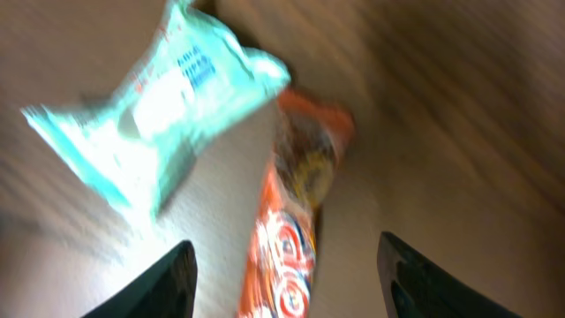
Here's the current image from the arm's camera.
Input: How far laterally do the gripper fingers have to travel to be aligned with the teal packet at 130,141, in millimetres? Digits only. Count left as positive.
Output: 81
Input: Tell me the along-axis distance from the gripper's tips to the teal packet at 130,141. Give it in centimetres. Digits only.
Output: 7.0
